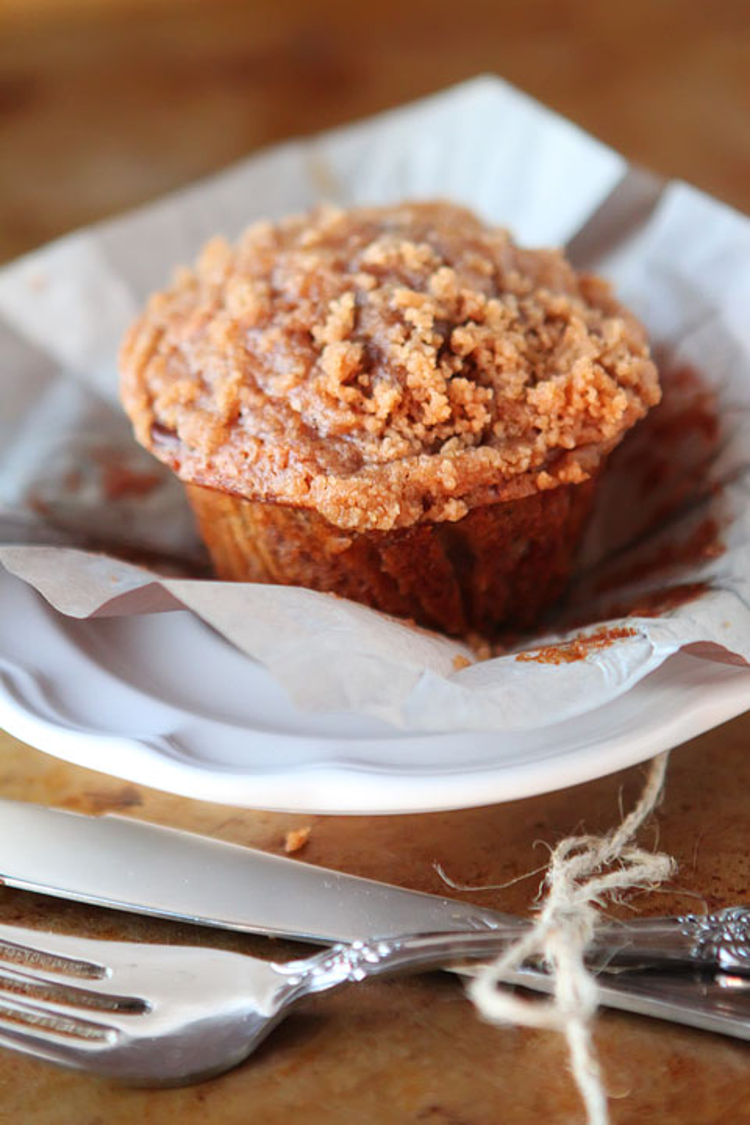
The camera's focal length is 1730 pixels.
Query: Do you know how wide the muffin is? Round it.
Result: Approx. 3 in
